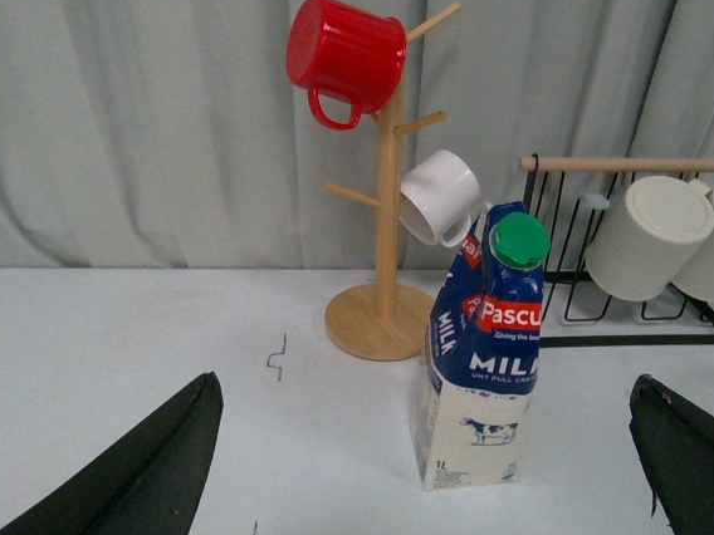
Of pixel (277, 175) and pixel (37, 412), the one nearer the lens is pixel (37, 412).
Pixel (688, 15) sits 0.444 m from the camera.
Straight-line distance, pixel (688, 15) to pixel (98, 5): 0.530 m.
